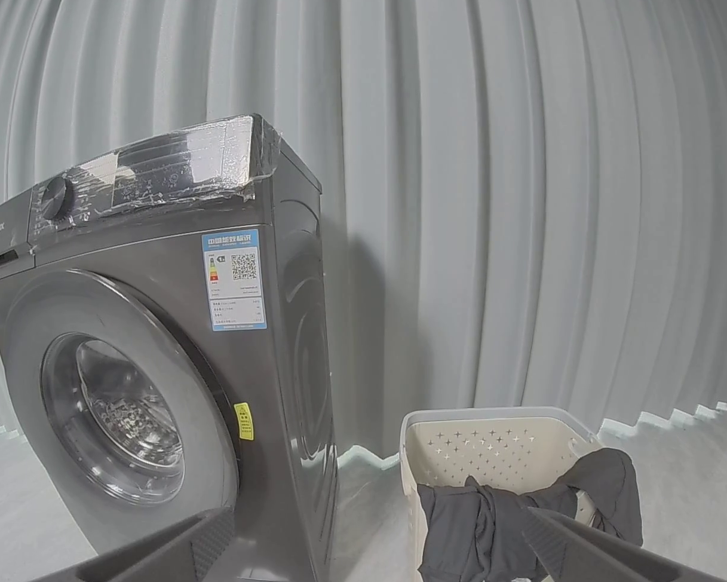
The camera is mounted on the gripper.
Depth to pixel <178, 148>, please. [millimeters]
315 mm
what depth is pixel <306, 74> at
[millimeters]
771 mm
please estimate depth for pixel <442, 324>
[millimeters]
917 mm
Say the depth of pixel <127, 139>. [millimeters]
806 mm
Estimate the distance that separates pixel <178, 148> and pixel <451, 414>. [millimeters]
651 mm
